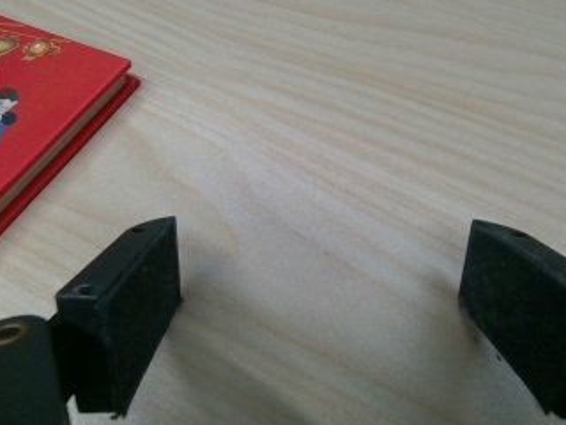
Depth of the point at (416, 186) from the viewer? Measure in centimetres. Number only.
12.0
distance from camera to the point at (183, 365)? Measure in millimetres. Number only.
94
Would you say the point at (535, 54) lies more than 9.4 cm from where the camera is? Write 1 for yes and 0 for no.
1
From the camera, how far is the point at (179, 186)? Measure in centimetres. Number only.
12.0
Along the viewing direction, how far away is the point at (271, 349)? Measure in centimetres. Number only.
9.6
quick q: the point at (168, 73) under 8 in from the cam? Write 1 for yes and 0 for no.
1
